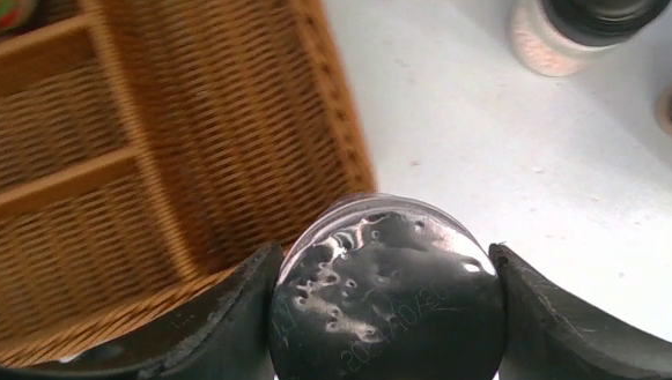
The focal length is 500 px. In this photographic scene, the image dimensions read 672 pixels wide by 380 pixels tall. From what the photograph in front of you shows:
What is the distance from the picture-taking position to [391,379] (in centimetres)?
11.3

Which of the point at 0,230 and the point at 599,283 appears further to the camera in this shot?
the point at 0,230

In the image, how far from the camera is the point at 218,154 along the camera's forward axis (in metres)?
0.359

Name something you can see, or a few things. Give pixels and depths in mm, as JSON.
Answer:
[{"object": "wicker tray", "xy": [330, 112], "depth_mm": 289}]

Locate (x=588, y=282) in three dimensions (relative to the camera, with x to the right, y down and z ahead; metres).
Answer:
(0.175, 0.064, 0.325)

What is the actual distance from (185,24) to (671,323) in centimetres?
39.7

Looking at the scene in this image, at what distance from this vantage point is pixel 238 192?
358 millimetres

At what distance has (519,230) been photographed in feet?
1.089

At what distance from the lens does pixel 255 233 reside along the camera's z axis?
35.7 cm

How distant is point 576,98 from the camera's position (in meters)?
0.321

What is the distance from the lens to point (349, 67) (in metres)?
0.348

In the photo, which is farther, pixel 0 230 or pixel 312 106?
pixel 0 230

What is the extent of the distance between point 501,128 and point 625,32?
0.120 m

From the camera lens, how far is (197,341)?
0.264 feet

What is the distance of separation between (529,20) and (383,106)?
113 mm

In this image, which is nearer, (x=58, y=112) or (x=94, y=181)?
(x=94, y=181)

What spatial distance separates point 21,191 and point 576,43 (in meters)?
0.335

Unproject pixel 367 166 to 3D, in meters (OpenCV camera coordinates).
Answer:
(0.019, -0.013, 0.288)
